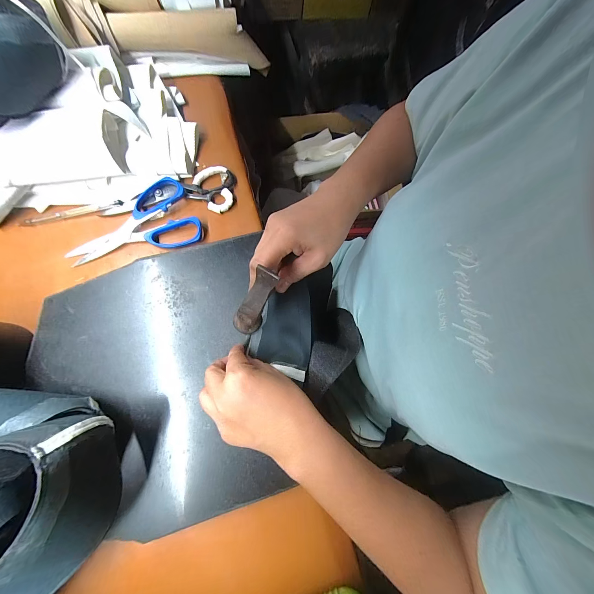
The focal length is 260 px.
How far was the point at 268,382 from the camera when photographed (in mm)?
236

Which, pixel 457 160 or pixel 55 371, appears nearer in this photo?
pixel 457 160

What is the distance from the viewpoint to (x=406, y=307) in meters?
0.257

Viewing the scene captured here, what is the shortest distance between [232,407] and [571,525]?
246 millimetres

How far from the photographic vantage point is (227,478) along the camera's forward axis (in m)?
0.290

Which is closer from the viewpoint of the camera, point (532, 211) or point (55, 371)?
point (532, 211)

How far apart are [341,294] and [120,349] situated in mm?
311

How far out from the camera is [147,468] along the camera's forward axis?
0.934 feet

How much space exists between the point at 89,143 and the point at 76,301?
21.1 cm

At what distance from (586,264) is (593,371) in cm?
6.2

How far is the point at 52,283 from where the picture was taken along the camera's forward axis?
0.337 meters

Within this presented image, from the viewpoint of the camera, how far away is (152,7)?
1.240 feet

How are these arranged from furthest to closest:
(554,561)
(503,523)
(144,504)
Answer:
(144,504)
(503,523)
(554,561)

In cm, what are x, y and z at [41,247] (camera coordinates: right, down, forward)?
(-34.8, -6.7, 34.7)

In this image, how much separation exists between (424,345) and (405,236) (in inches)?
4.16

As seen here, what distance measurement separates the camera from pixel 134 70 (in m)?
0.373

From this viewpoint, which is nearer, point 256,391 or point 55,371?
point 256,391

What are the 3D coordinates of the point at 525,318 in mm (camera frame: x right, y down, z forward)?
(157, 15, 177)

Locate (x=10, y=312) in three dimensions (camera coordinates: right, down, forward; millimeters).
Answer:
(-361, 20, 321)

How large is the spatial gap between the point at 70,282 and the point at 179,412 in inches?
9.02

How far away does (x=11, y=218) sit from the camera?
13.82 inches

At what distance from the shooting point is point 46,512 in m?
0.180

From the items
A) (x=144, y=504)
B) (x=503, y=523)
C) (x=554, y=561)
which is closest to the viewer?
(x=554, y=561)
